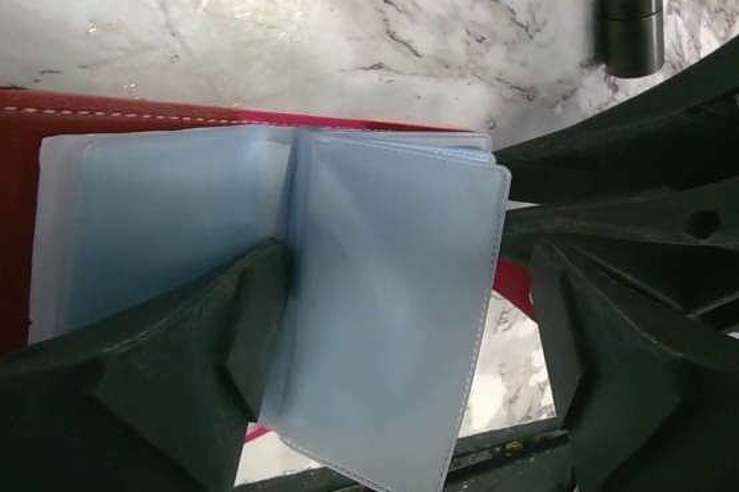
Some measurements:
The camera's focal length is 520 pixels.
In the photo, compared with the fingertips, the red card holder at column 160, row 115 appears higher.
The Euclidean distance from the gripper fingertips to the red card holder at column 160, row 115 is 3 in.
